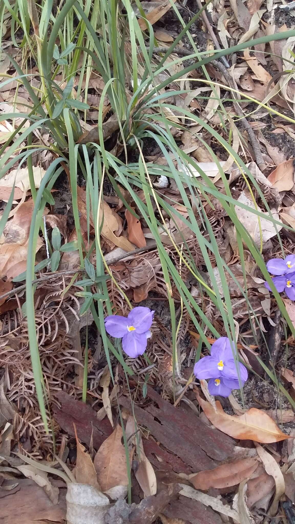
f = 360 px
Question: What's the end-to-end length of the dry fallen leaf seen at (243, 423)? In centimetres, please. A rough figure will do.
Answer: 8 cm.

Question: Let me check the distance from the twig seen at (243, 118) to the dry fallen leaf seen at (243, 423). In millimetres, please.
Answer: 329 mm.

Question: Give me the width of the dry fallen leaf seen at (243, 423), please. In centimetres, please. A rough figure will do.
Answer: 3 cm.

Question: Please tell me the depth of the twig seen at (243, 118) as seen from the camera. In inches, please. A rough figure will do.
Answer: 17 in.

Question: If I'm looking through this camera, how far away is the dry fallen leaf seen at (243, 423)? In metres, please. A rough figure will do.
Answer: 0.32 m.

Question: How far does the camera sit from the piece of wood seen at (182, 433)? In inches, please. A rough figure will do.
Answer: 12 in.

